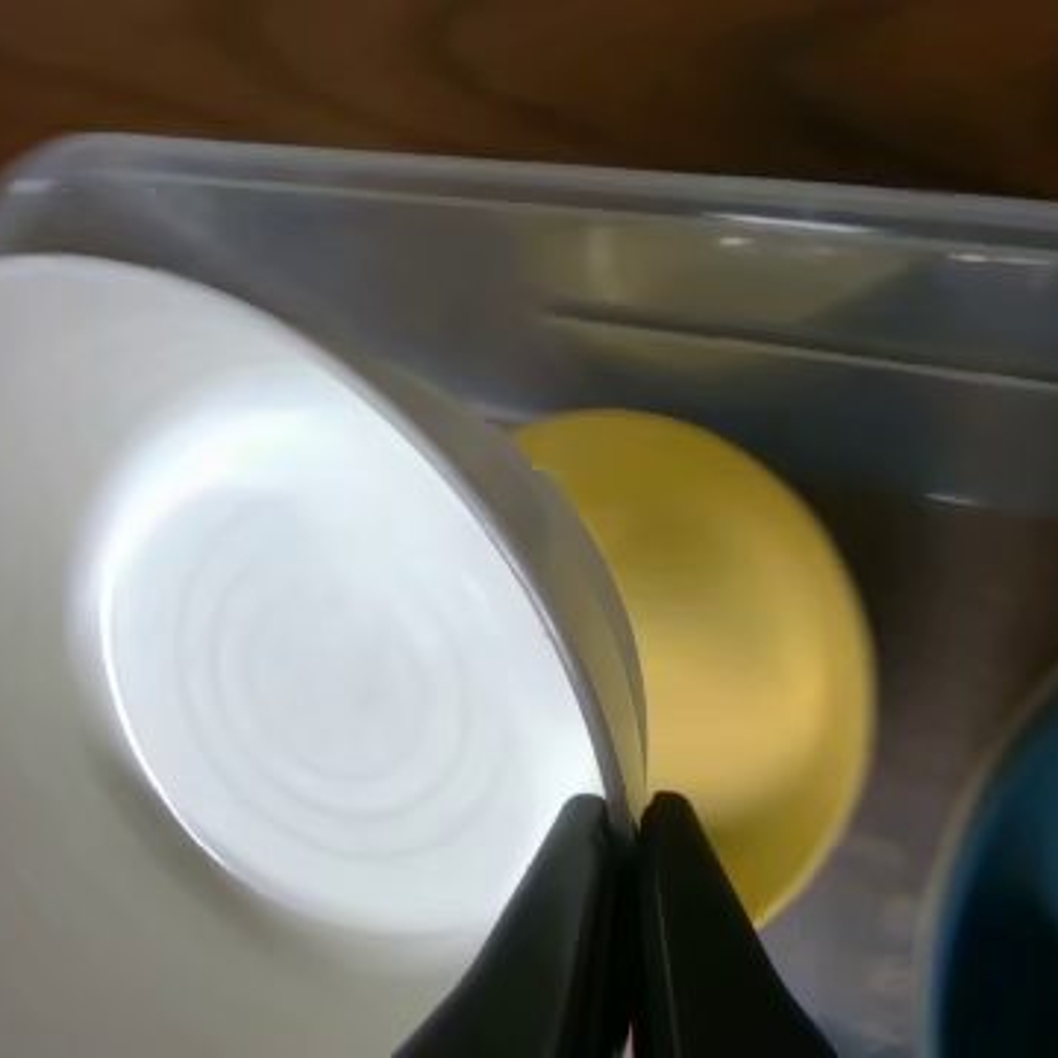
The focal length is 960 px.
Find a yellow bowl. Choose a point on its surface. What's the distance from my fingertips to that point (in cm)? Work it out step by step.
Where the fingertips would meet: pixel (615, 875), depth ≈ 9.5 cm
Yellow bowl: pixel (727, 568), depth ≈ 19.5 cm
Ahead = object depth − fingertip depth = 19.5 − 9.5 = 10.0 cm
Right of the fingertips ≈ 2.3 cm
Down from the fingertips ≈ -2.6 cm
Distance = √(ahead² + right² + down²) = √(10.0² + 2.3² + (-2.6)²) = 10.6 cm
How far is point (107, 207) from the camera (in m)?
0.165
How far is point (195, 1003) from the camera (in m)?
0.141
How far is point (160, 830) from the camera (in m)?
0.152
